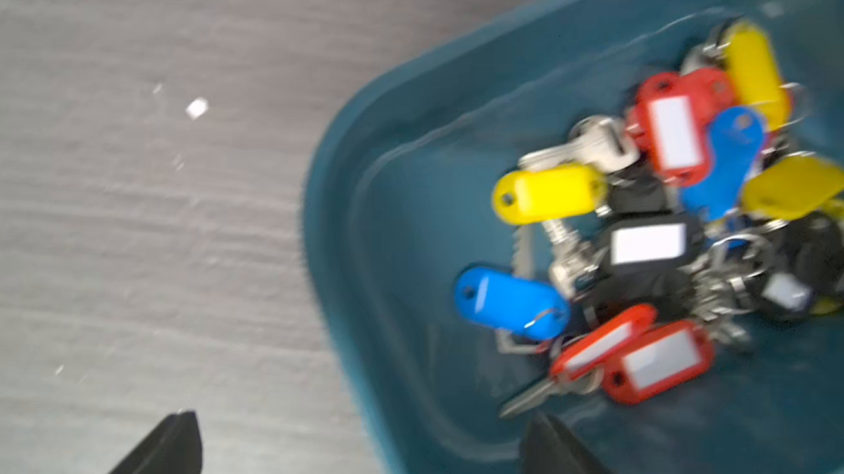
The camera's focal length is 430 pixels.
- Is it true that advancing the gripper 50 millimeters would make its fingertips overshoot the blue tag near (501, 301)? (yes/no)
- No.
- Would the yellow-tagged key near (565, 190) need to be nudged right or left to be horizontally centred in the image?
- Left.
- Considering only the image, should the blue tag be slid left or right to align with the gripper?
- Left.
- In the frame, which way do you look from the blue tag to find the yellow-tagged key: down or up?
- Up.
